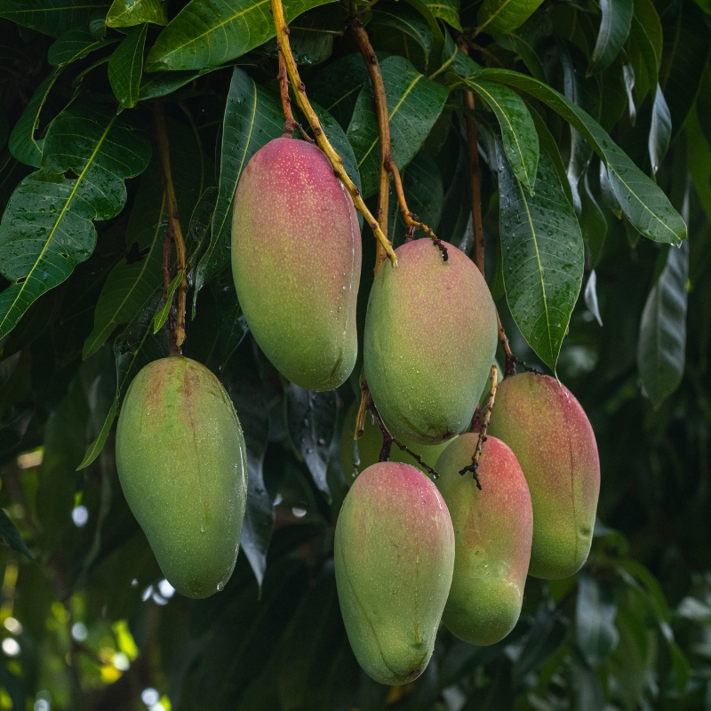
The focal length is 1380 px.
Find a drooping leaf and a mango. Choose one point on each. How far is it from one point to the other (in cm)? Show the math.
Drooping leaf: at (235, 154), depth ≈ 73.2 cm
Mango: at (298, 262), depth ≈ 66.1 cm
Gap in the image plane ≈ 7.2 cm
Depth gap = 73.2 − 66.1 = 7.1 cm
Straight-line distance = √(gap in the image plane² + depth gap²) = √(7.2² + 7.1²) = 10.1 cm
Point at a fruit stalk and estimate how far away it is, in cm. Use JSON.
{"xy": [172, 225], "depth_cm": 77.0}
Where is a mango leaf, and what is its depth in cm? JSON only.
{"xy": [147, 236], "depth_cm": 84.1}
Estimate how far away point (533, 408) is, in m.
0.79
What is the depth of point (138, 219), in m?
0.84
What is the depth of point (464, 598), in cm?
71.8
